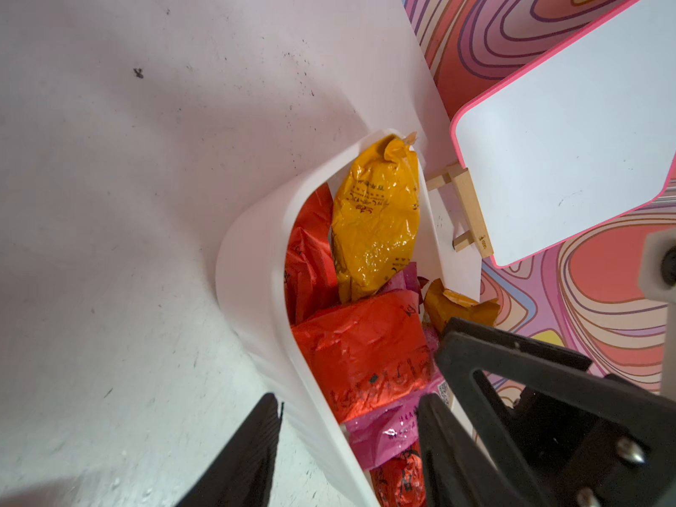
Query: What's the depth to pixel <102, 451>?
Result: 11.7 cm
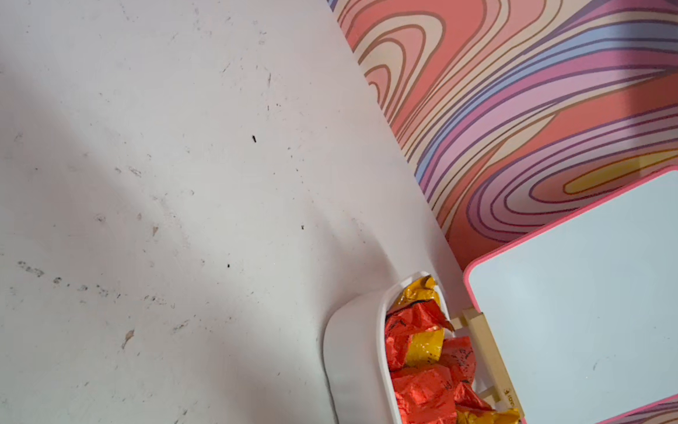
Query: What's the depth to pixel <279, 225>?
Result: 33.4 cm
